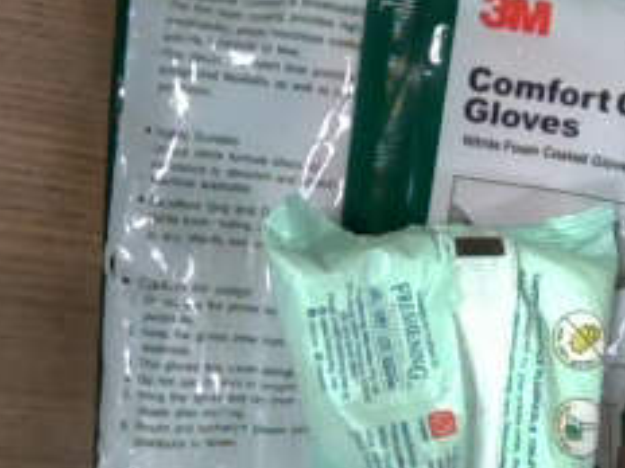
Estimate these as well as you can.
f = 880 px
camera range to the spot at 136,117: 20 cm
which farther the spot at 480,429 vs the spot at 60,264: the spot at 60,264
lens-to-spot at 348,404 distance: 17 cm
